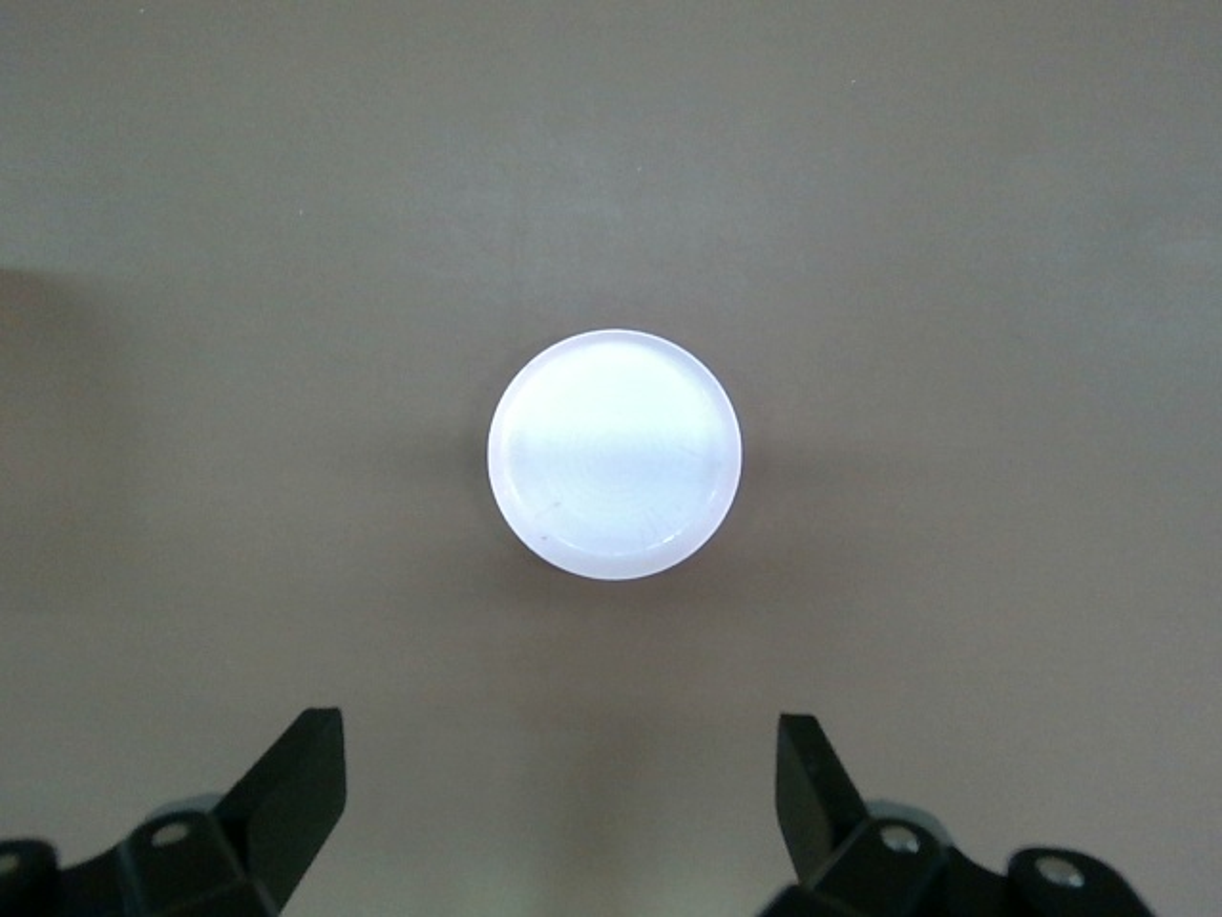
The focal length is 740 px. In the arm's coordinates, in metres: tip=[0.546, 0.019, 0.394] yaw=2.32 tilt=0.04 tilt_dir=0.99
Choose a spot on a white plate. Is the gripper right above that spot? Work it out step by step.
White plate: pixel (613, 438)
Spot straight below the gripper: (590, 460)
Offset right in the picture ~ 0.018 m
Offset up in the picture ~ 0.016 m
Picture right, in the arm's axes = (cos(yaw), sin(yaw)) = (cos(2.32), sin(2.32)) = (-0.681, 0.732)
Picture up, in the arm's axes = (-sin(yaw), cos(yaw)) = (-0.732, -0.681)
Move = offset right * picture right + offset up * picture up = 0.018 * (-0.681, 0.732) + 0.016 * (-0.732, -0.681) = (-0.024, 0.002) m
Goal = tip + move = (0.546, 0.019) + (-0.024, 0.002) = (0.522, 0.021) m
Length of the move = sqrt((-0.024)**2 + 0.002**2) = 0.024 m
Lined up (within 0.02 m)? 0.024 >= 0.02, so no
